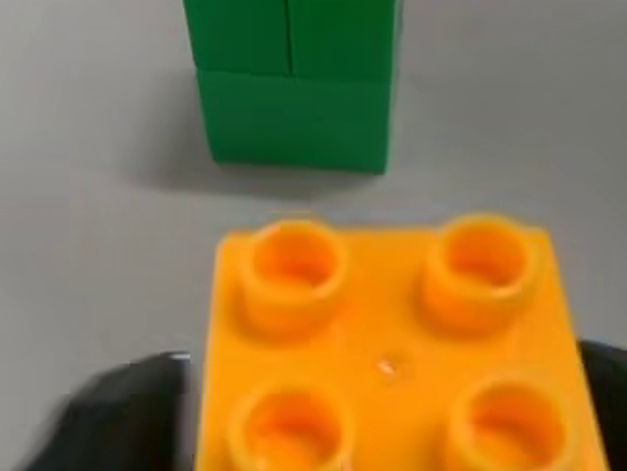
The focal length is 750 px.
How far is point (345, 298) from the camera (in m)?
0.075
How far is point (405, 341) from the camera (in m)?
0.073
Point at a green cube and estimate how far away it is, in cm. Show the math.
Pixel: (296, 121)
Edge pixels: (203, 117), (388, 126)
Span in pixels = sqrt((388 - 203)^2 + (126 - 117)^2) = 185 px
Real span ≈ 2.9 cm
Depth = focal length * real span / span in pixels = 750 * 2.9 / 185 = 11.8 cm
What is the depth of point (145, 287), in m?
0.113
